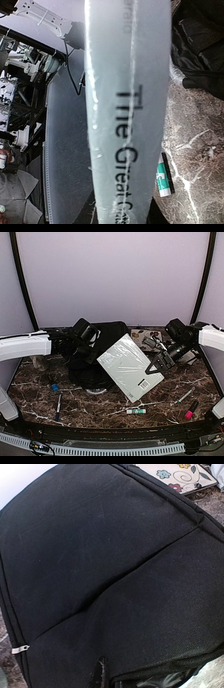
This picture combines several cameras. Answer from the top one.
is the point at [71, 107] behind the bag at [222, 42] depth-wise yes
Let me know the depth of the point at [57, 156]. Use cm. 60.6 centimeters, roughly.
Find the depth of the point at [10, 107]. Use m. Depth: 3.174 meters.
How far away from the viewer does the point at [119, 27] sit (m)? About 0.039 meters from the camera.
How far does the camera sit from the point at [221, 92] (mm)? Approximately 190 millimeters.
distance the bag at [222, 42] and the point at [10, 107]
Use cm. approx 389.4 centimeters
